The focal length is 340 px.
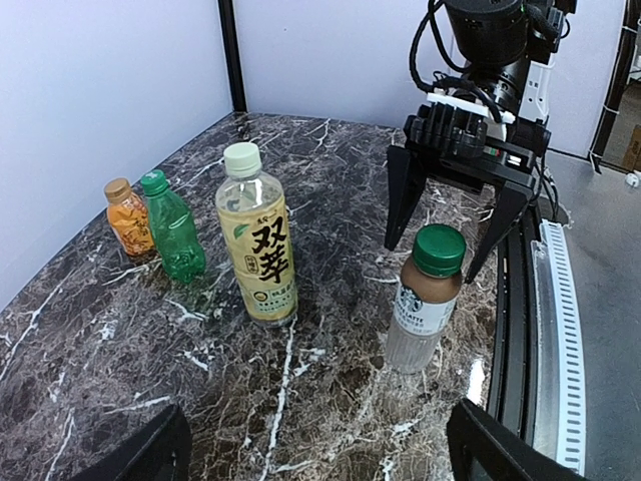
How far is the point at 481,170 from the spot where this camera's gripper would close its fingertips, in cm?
19.7

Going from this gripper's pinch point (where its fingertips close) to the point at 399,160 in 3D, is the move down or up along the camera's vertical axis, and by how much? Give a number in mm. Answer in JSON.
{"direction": "up", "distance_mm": 114}

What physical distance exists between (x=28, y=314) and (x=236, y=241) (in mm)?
413

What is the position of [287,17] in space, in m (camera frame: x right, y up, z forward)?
(-0.064, 0.592, 0.774)

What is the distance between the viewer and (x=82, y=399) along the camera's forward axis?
1.032ft

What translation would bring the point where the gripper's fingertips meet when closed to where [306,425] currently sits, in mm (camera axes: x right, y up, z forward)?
(-8, -124, 210)

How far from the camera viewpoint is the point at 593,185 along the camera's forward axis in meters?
0.580

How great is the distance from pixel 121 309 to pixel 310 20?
2.589ft

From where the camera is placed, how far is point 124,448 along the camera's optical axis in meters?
0.064

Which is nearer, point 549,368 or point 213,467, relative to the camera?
point 213,467

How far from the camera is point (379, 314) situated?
1.303 feet

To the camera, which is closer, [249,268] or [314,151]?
[249,268]

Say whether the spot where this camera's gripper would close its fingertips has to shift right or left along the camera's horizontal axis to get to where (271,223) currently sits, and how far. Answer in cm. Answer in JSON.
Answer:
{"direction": "left", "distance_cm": 3.7}

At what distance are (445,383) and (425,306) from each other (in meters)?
0.129

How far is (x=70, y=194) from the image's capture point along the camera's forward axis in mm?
543

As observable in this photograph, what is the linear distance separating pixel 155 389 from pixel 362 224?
366mm

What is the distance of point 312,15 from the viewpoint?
74.9 centimetres

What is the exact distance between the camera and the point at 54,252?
0.528 m

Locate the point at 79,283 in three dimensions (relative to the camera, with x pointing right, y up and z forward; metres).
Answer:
(-0.368, -0.065, 0.456)

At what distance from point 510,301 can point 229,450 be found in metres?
0.374

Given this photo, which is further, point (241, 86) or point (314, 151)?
point (241, 86)

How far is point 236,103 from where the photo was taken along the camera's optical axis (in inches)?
38.64

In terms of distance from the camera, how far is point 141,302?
1.397 feet

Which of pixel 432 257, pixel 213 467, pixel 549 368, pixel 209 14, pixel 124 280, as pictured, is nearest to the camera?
pixel 432 257

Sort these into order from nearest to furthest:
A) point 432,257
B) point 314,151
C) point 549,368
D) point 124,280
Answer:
point 432,257 → point 549,368 → point 124,280 → point 314,151

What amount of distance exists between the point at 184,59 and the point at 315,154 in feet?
1.401

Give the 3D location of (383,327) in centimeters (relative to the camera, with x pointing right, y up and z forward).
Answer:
(8.2, -9.8, 38.2)
